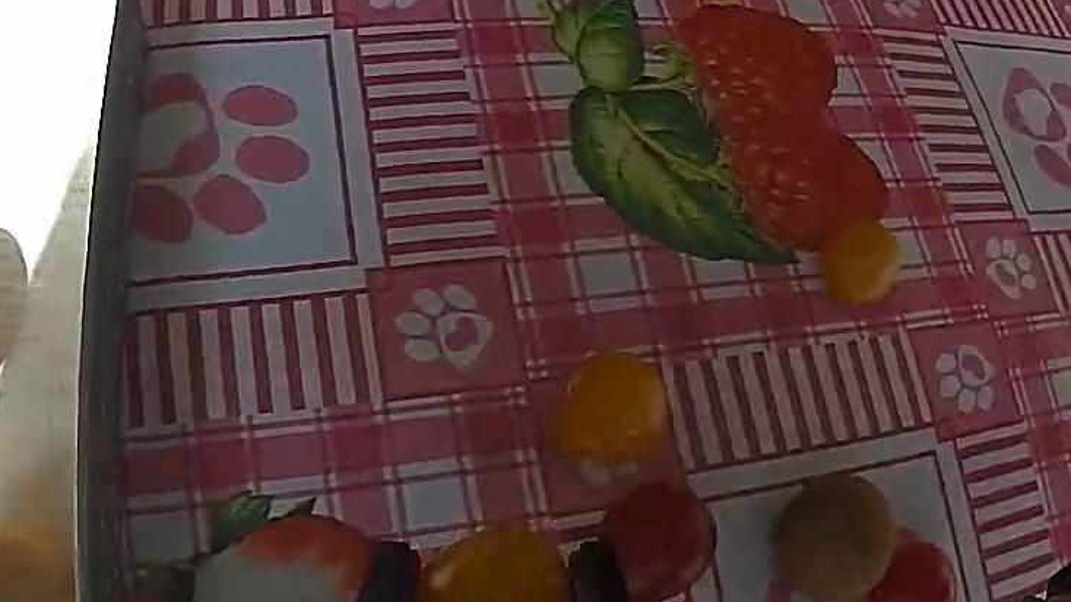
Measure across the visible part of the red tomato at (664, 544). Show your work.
Physical size ≈ 2.1 cm
Edges: (635, 487), (687, 589)
Size in the image = √((687 - 635)² + (589 - 487)²) = 114 px
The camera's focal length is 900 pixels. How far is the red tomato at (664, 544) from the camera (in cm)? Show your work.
Depth = focal length × physical size / size in the image = 900 × 2.1 / 114 = 16.6 cm
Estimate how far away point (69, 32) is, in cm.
17.8
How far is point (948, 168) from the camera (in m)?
0.223
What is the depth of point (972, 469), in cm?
19.2
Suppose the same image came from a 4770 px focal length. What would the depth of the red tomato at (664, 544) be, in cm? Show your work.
Depth = focal length × physical size / size in the image = 4770 × 2.1 / 114 = 87.9 cm
